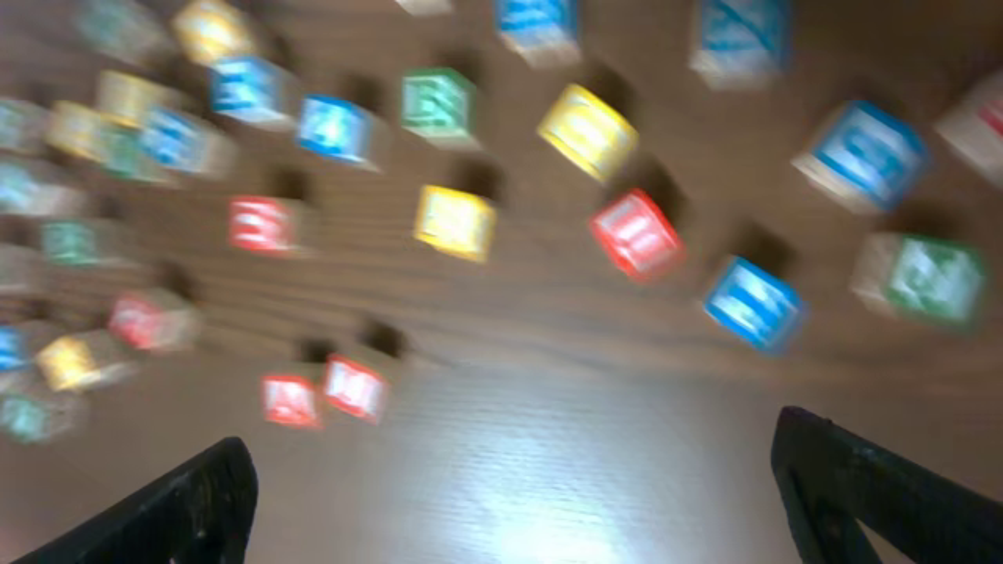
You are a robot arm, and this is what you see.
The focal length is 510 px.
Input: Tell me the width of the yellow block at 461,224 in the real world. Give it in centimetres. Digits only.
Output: 3.2
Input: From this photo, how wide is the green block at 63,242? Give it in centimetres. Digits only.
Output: 3.6
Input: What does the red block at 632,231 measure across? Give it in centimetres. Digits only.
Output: 3.1
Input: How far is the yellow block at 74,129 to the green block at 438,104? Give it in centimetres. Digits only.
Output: 25.2
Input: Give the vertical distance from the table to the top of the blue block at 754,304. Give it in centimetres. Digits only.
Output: 3.2
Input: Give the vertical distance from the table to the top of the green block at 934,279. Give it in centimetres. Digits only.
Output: 3.1
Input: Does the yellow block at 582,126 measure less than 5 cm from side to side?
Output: yep
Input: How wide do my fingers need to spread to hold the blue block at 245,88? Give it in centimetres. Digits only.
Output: 3.8
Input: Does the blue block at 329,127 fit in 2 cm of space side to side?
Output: nope
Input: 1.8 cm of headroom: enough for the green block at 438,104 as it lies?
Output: nope
